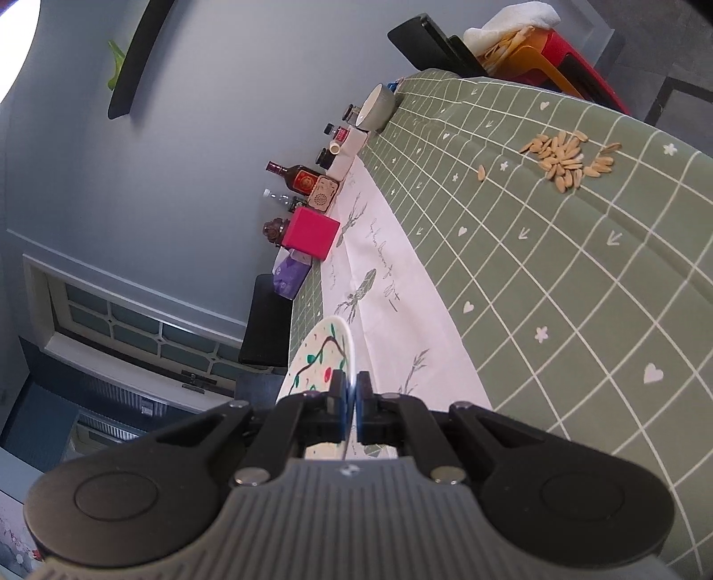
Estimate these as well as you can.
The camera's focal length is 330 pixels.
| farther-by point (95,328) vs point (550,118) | 140cm |
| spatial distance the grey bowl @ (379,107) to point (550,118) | 58cm |
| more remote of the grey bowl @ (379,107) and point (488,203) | The grey bowl @ (379,107) |
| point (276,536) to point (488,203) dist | 39cm |
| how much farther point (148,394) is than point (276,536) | 175cm |
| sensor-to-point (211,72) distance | 85cm |
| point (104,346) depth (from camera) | 179cm |
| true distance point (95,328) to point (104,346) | 17cm |
